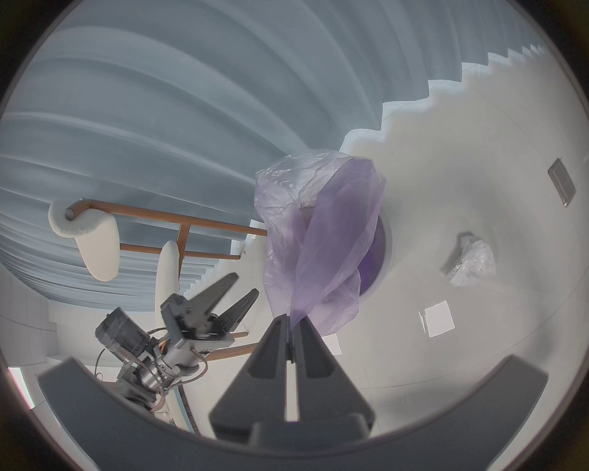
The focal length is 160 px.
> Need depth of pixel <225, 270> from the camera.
That's 97.5 centimeters.
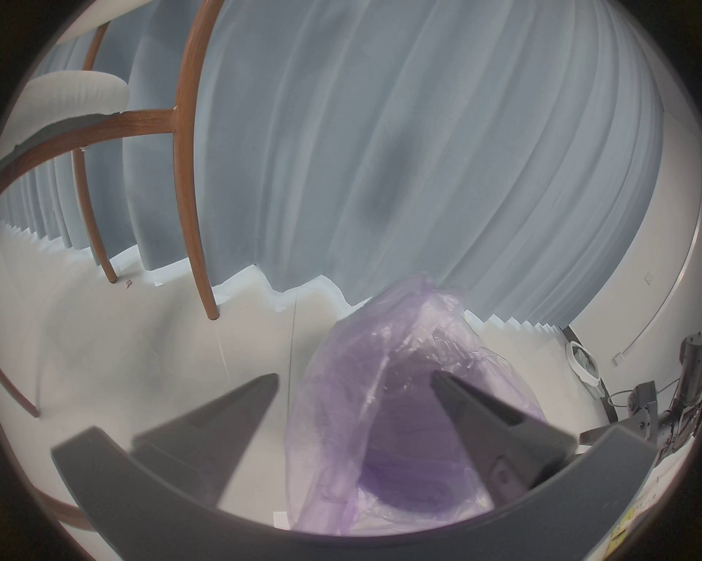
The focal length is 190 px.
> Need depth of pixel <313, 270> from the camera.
That's 50.3 centimeters.
